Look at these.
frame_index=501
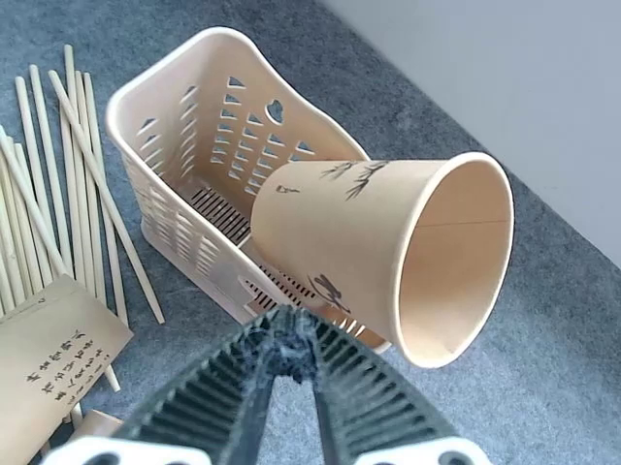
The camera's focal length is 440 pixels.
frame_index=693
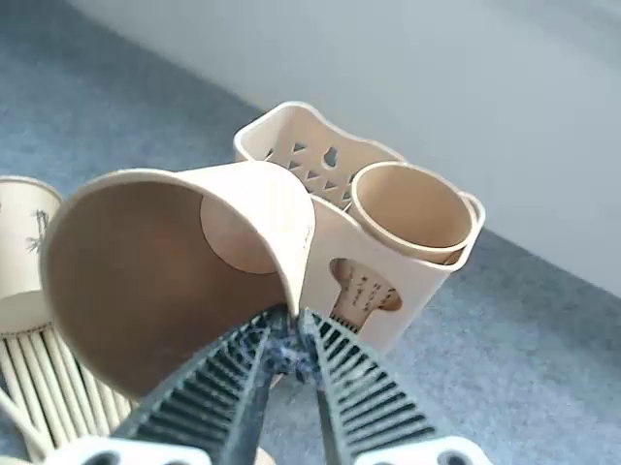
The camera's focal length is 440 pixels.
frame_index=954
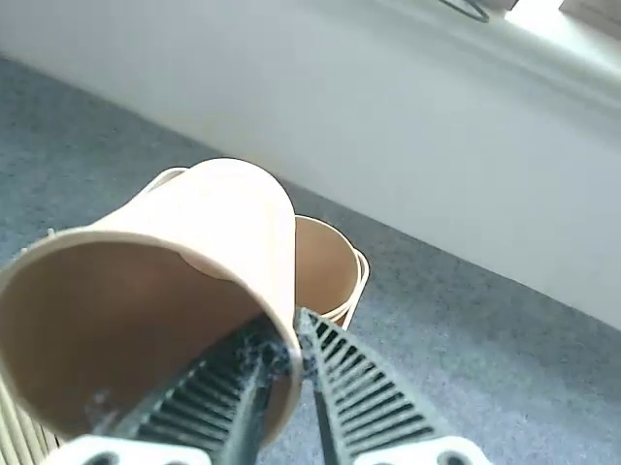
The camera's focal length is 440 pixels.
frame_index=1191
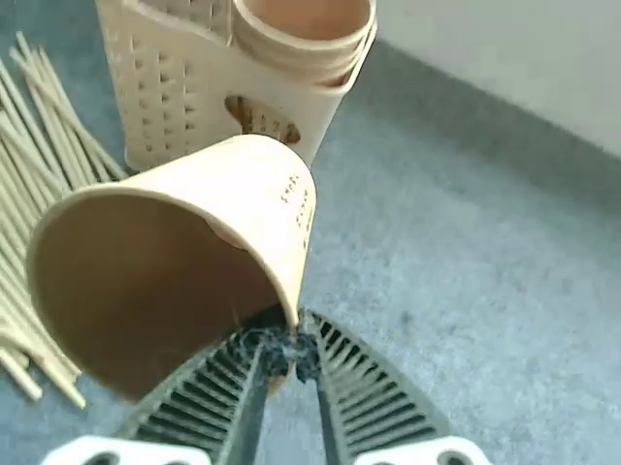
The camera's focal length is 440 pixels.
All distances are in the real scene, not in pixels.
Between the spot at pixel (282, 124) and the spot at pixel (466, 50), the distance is 319 mm.
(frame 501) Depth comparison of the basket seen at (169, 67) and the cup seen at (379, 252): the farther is the basket.
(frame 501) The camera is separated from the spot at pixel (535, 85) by 350 mm.
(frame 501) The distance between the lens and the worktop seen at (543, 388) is 380 mm.
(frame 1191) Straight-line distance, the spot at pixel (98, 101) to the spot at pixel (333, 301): 255 mm.
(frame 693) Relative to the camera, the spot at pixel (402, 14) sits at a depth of 426 mm.
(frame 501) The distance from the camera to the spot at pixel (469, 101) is 398 mm.
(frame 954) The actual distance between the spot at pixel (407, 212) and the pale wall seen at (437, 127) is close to 114 mm.
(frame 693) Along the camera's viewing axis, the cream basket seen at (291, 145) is 310 mm out.
